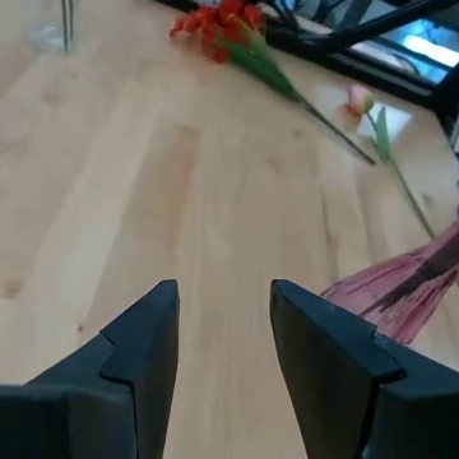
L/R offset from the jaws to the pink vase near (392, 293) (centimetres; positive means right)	12.3
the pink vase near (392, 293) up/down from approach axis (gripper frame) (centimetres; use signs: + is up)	-7.3
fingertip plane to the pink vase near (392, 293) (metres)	0.142
